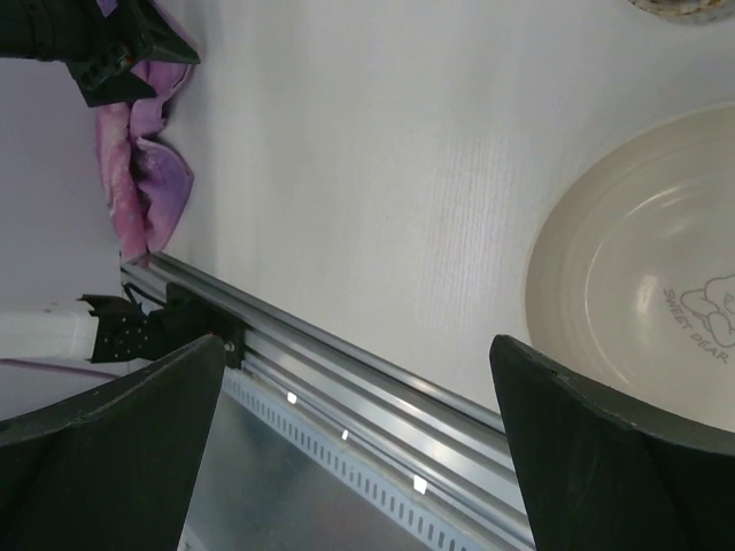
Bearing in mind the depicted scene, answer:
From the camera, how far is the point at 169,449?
0.107 metres

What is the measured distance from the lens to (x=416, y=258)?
35.4 cm

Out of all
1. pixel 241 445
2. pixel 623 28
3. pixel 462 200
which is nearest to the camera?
pixel 623 28

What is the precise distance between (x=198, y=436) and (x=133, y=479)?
3.5 cm

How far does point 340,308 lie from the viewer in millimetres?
429

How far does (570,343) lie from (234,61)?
42.4 cm

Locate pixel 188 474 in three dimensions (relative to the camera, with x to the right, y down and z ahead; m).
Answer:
(-0.048, 0.052, 0.119)

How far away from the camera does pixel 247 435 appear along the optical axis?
0.597m

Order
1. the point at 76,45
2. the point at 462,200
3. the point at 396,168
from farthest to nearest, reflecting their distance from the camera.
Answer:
the point at 76,45 → the point at 396,168 → the point at 462,200

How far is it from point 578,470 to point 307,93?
1.264 ft

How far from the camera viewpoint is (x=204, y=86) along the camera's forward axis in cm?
52.0

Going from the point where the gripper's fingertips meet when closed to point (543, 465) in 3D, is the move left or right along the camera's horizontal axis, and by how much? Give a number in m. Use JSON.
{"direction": "right", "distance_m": 0.046}

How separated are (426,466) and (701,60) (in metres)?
0.338

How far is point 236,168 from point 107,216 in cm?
41.9

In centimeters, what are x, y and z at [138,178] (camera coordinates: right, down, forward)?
(-33.2, -14.6, 64.8)

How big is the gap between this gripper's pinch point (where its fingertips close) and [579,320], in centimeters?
18.3

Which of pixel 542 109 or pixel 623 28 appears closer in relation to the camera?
pixel 623 28

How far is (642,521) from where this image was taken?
70 millimetres

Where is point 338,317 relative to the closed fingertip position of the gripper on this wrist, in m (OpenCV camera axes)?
(-0.024, 0.016, 0.285)

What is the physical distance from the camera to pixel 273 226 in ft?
1.560

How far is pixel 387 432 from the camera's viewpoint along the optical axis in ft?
1.360

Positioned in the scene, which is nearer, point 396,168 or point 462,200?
point 462,200

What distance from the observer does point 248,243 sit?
0.516m

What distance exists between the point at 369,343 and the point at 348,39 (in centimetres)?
25.7

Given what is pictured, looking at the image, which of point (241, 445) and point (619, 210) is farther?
point (241, 445)

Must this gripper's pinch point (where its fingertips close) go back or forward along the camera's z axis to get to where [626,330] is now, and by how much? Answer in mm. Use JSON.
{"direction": "forward", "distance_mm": 109}

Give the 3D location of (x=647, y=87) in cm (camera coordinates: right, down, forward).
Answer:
(14.5, -9.9, 23.1)
